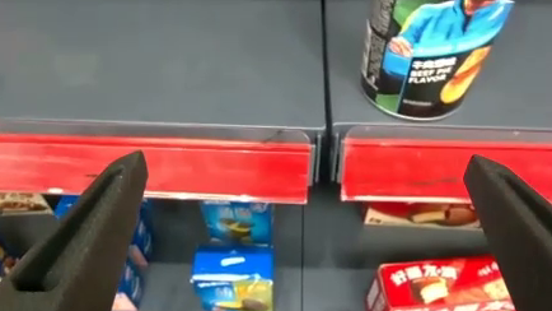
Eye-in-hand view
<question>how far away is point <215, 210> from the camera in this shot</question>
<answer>58.1 centimeters</answer>
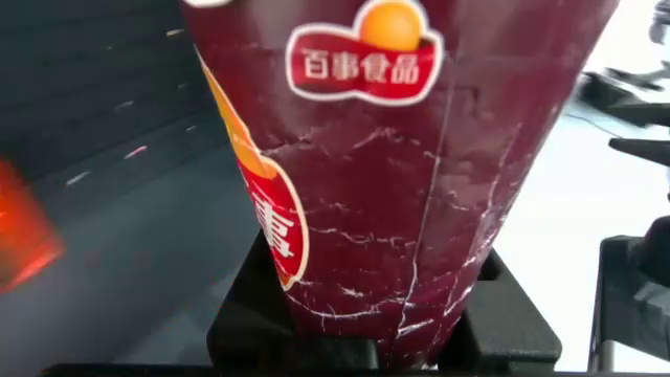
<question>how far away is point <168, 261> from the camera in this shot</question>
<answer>31.1 centimeters</answer>
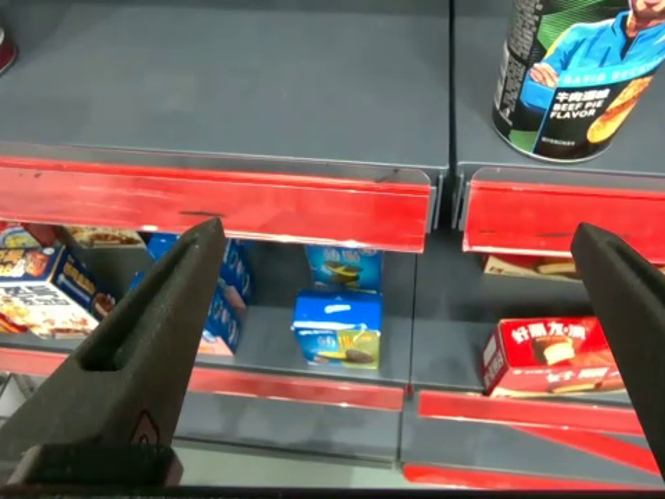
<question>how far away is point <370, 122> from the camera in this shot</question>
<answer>26.7 centimeters</answer>
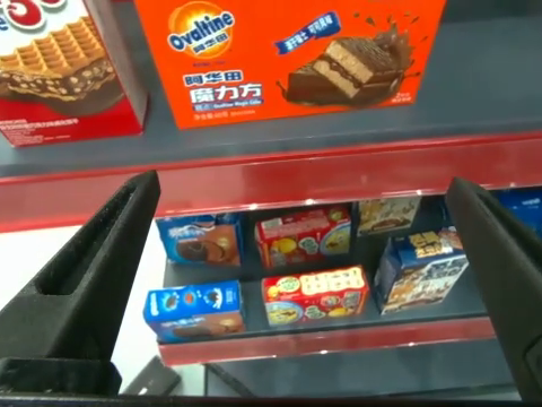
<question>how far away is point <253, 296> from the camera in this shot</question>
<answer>58.6 centimeters</answer>
